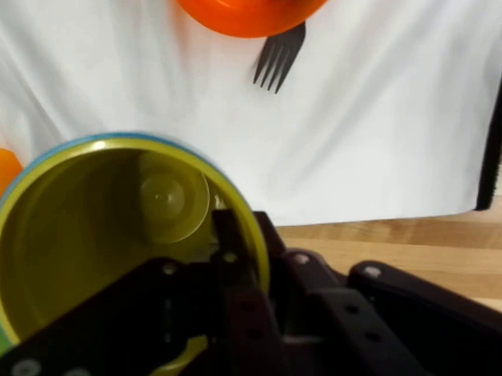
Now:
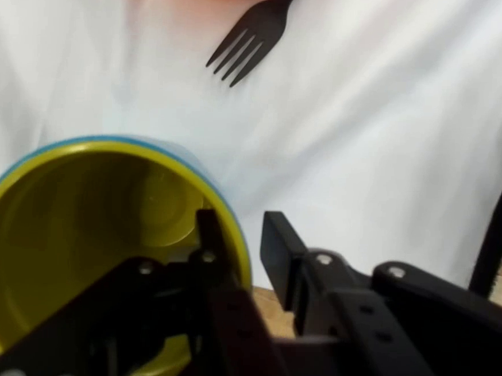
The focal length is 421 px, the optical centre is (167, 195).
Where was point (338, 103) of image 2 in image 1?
[358, 80]
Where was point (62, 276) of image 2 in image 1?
hidden
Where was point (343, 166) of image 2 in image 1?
[370, 124]
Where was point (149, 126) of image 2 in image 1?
[216, 134]
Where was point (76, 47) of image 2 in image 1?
[144, 92]
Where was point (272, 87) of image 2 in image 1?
[304, 81]
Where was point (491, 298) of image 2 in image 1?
[497, 186]
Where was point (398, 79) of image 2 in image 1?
[401, 49]
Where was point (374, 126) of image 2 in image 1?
[389, 89]
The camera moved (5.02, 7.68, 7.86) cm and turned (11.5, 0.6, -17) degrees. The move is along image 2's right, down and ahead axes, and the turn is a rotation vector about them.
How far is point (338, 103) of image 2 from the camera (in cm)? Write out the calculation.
In image 1: (358, 80)
Lens distortion: small
Without the rotation = (358, 80) rotated by (-11.5, -0.6, 17) degrees = (361, 224)
Disparity in y = 224 − 103 = 121 px
Pixels from centre = 224 − 195 = 29 px
Depth = (focal length × move down − pixels from centre × move ahead) ÷ disparity = (421 × 7.68 − 29 × 7.86) ÷ 121 = (3233.28 − 227.94) ÷ 121 = 3005.34 ÷ 121 = 24.8 cm
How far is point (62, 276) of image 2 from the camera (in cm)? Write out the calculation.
In image 1: hidden, so can't triangulate
Depth ≈ 19.2 cm
